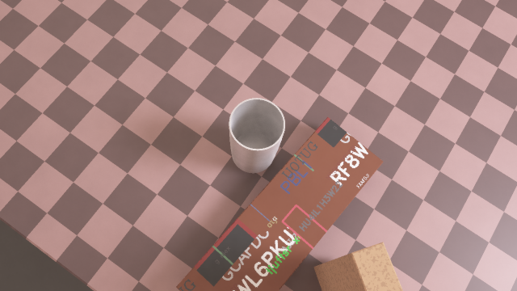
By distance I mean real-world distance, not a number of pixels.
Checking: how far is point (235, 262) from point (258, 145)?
127 mm.
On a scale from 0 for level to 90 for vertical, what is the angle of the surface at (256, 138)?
0 deg.
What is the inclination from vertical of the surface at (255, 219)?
90 deg.
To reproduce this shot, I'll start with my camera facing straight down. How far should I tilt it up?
19 deg.
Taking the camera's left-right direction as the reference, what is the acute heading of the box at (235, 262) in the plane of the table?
49 deg.
